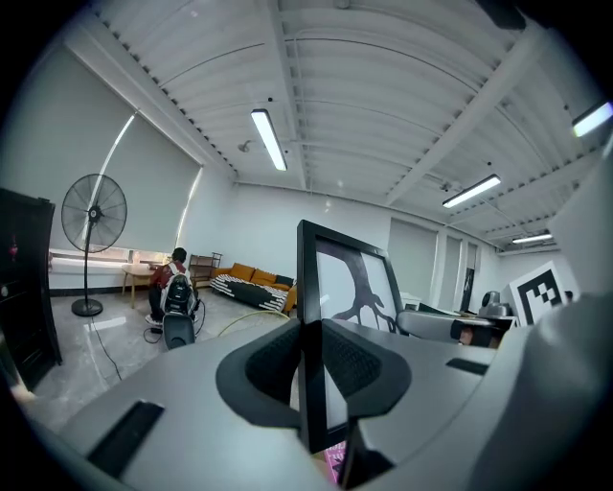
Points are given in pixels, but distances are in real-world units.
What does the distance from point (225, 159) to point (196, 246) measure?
6.901ft

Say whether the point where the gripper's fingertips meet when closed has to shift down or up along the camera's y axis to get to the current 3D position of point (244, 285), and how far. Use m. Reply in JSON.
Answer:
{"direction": "down", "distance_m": 0.686}

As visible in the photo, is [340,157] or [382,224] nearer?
[340,157]

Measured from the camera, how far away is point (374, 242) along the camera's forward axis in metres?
3.075

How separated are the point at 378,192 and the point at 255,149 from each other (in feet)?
8.921

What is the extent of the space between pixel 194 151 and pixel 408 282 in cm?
549.6

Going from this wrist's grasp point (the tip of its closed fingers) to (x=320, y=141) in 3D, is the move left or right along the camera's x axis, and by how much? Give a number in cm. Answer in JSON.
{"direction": "right", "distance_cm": 17.1}

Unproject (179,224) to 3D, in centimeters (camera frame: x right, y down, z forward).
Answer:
(-258.5, -43.8, 233.2)

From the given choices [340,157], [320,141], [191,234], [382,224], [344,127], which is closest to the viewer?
[344,127]

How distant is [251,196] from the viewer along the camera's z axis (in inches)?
135.32

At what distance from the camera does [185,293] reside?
1.184 metres

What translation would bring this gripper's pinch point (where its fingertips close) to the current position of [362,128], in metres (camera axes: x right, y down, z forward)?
(0.689, -1.587, 1.392)

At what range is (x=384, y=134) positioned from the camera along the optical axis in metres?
1.492

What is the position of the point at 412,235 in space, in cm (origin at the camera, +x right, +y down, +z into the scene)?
(260.4, -28.3, 318.7)

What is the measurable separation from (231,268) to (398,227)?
407.3 centimetres

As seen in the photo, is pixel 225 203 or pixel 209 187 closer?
pixel 209 187

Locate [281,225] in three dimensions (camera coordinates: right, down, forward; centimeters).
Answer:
(-63.0, -48.0, 328.4)

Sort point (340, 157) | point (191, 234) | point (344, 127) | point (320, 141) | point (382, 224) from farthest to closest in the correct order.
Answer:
point (382, 224) > point (191, 234) > point (340, 157) > point (320, 141) > point (344, 127)

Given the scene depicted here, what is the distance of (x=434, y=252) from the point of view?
3.116 metres

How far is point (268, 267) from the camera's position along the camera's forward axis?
318.9 centimetres

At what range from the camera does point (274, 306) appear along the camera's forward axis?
2.406 meters

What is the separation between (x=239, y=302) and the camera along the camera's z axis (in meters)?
2.585

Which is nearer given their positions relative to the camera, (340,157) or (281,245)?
(340,157)

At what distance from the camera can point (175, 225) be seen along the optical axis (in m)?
2.243

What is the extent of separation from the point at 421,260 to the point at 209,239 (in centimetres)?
525.3

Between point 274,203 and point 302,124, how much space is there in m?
1.976

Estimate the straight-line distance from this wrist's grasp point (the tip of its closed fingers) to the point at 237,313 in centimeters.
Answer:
256.8
